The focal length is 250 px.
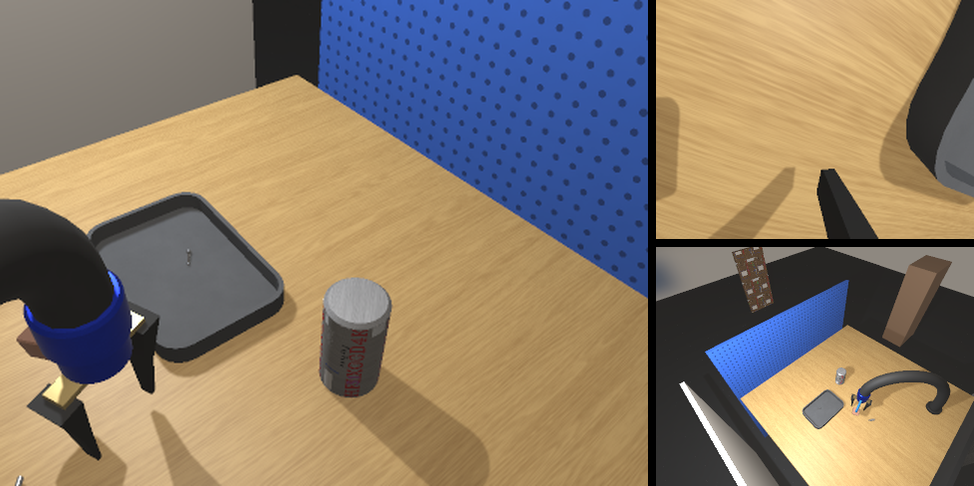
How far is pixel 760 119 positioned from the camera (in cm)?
9.8

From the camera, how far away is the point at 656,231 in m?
0.12

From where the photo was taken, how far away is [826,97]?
0.334 feet

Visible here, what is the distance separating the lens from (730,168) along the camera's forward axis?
106mm

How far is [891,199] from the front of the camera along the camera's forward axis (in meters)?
0.15
